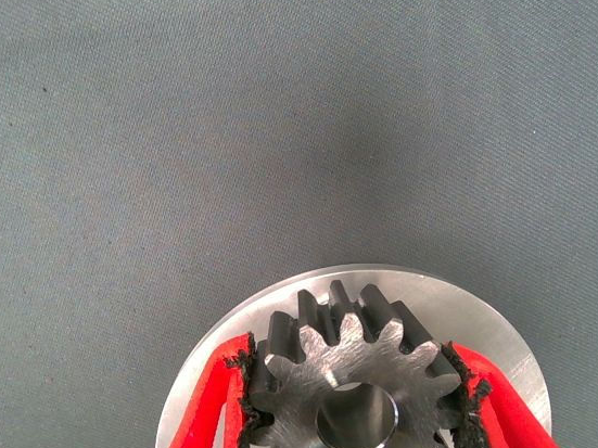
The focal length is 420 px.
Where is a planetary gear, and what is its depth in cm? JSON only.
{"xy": [352, 405], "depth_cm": 8.3}
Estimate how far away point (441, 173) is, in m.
0.128
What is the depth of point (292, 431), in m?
0.080
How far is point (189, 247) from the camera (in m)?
0.127
